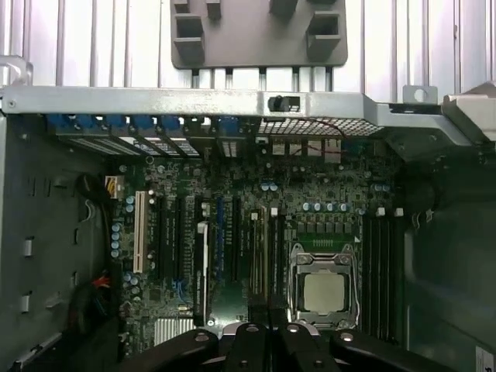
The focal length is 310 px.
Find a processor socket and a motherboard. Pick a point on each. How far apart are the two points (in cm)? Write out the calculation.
Processor socket: at (325, 291), depth ≈ 32.9 cm
Motherboard: at (233, 233), depth ≈ 32.6 cm
Gap in the image plane ≈ 11.6 cm
Depth gap = 32.9 − 32.6 = 0.3 cm
Total distance = √(gap in the image plane² + depth gap²) = √(11.6² + 0.3²) = 11.6 cm
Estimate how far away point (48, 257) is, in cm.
23.6
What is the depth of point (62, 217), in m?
0.253
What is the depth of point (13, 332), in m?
0.200
